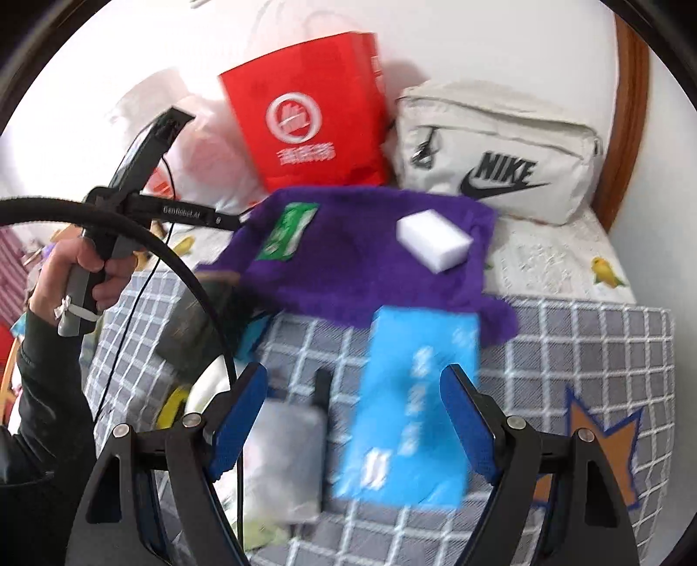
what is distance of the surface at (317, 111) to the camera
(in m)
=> 0.314 m
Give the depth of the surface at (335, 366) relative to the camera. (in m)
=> 0.263 m
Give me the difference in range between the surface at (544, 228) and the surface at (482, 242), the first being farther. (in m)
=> 0.045 m
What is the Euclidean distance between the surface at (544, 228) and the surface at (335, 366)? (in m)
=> 0.366 m
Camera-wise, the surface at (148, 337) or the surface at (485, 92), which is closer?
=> The surface at (485, 92)
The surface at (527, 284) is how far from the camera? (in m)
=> 0.278 m
